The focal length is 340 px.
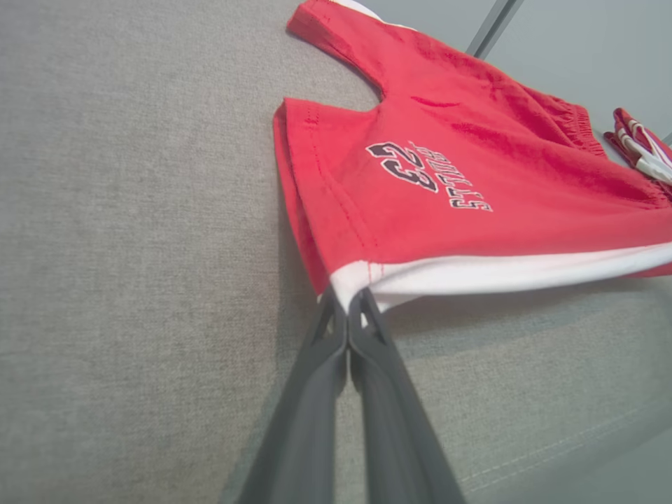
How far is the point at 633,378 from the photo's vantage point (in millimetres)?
219

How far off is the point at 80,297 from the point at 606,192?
0.337m

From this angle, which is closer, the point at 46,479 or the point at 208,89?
the point at 46,479

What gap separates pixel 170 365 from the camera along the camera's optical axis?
12.2cm

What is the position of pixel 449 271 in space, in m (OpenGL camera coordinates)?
(0.042, -0.007, -0.127)

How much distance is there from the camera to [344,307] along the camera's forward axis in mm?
92

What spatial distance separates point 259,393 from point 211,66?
0.613ft

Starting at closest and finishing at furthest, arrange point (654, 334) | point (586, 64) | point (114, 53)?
point (114, 53)
point (654, 334)
point (586, 64)

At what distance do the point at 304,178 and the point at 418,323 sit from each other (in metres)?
0.089

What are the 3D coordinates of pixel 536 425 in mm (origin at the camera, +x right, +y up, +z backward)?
(103, -90, -175)

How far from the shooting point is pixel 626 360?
0.223 meters

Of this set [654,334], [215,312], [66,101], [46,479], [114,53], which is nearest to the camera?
[46,479]

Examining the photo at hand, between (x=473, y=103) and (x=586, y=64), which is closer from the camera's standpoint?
(x=473, y=103)

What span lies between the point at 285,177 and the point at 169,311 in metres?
0.083

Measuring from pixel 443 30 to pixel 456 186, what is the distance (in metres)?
0.729

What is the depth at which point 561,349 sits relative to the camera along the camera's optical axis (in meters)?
0.201

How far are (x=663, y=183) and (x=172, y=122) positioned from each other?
50.6 centimetres

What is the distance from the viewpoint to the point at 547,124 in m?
0.288

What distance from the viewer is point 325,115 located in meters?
0.201

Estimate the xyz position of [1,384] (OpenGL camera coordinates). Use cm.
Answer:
(-9.9, -3.9, -10.3)

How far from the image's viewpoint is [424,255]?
12.2 cm

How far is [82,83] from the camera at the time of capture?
166 mm

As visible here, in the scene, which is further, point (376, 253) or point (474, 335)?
point (474, 335)
